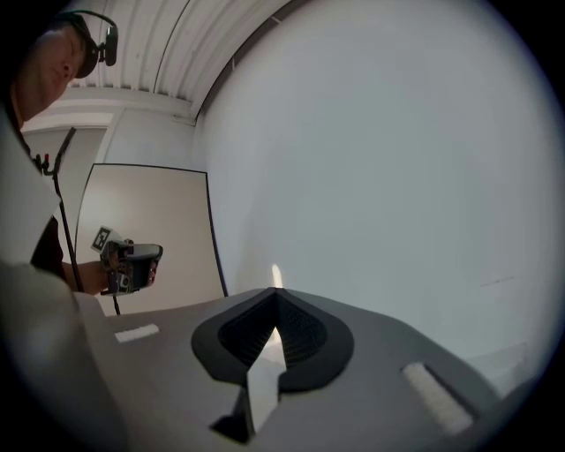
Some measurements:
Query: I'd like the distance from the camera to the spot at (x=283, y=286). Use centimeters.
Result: 47
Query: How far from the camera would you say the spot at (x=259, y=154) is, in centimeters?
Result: 55
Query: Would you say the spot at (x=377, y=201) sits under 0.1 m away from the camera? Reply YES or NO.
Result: NO
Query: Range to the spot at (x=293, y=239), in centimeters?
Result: 44
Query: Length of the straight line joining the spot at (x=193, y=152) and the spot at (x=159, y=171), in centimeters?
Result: 69
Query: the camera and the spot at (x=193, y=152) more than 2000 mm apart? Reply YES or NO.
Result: NO
